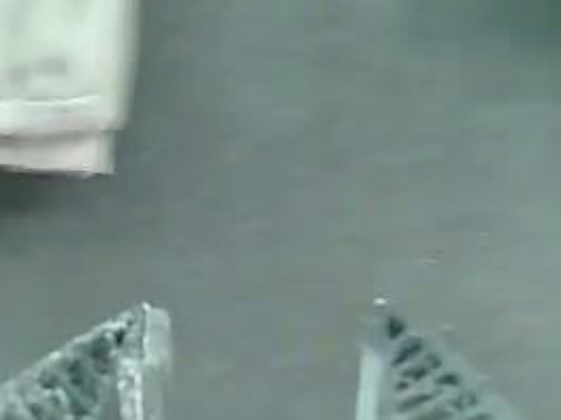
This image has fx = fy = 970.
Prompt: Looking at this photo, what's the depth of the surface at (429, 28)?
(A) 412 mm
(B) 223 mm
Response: B

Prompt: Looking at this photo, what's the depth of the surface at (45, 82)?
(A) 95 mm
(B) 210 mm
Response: B

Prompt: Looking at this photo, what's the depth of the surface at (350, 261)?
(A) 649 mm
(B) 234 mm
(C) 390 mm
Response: B

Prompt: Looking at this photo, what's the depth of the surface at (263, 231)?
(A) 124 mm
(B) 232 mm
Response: B

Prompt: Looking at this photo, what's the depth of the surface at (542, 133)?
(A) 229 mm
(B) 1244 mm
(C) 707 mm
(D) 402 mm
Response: A

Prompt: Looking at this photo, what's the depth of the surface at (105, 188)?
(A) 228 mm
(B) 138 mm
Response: A

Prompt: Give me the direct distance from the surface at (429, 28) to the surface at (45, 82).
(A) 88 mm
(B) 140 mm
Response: A

